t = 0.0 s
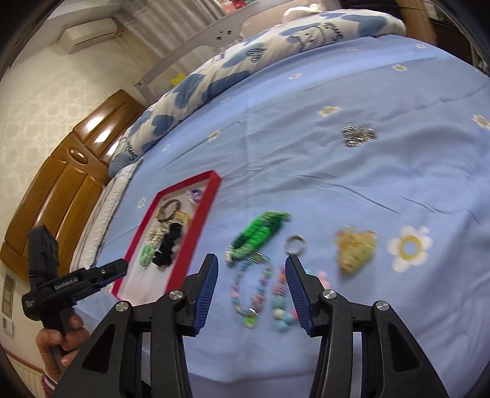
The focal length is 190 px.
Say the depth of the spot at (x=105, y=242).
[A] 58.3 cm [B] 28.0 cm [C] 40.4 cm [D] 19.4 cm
[A] 58.3 cm
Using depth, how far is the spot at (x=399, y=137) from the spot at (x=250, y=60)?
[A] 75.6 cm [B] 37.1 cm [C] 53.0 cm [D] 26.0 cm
[A] 75.6 cm
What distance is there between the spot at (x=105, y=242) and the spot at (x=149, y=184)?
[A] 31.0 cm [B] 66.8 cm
[A] 31.0 cm
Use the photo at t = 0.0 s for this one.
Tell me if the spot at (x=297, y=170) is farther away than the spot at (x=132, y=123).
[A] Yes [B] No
[B] No
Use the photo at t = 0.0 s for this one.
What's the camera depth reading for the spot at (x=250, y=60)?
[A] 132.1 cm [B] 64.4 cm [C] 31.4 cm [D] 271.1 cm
[B] 64.4 cm
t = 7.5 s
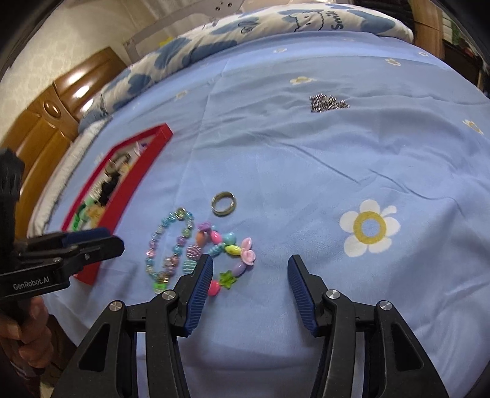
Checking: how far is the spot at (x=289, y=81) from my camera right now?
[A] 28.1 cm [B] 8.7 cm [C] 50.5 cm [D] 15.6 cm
[A] 28.1 cm
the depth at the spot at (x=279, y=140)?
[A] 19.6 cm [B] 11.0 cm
[A] 19.6 cm
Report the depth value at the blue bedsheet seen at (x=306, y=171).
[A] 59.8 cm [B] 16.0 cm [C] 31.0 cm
[B] 16.0 cm
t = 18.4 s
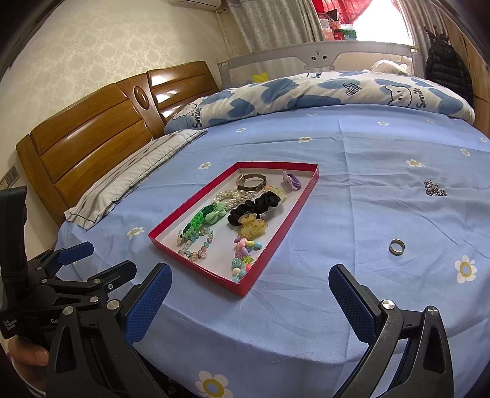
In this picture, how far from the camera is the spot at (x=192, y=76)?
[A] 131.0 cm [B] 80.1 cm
[A] 131.0 cm
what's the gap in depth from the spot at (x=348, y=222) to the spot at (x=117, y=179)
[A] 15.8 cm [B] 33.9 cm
[B] 33.9 cm
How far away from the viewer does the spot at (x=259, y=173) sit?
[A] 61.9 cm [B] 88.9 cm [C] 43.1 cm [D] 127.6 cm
[C] 43.1 cm
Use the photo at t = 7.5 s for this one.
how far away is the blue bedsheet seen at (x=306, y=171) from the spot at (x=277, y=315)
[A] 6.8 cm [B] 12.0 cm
[B] 12.0 cm
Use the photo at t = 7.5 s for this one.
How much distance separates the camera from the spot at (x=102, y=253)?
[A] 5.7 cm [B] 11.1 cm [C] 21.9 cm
[B] 11.1 cm
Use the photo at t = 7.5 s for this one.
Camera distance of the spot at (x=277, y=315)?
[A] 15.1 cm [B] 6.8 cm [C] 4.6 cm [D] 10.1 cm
[D] 10.1 cm
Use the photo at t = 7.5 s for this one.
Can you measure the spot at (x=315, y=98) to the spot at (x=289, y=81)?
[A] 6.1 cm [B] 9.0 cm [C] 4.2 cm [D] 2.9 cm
[B] 9.0 cm
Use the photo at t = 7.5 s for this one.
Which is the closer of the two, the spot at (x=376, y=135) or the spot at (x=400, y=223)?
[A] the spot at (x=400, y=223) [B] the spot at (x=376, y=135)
[A] the spot at (x=400, y=223)
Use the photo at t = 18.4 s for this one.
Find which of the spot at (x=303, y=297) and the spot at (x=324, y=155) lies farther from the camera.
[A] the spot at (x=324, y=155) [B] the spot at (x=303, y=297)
[A] the spot at (x=324, y=155)
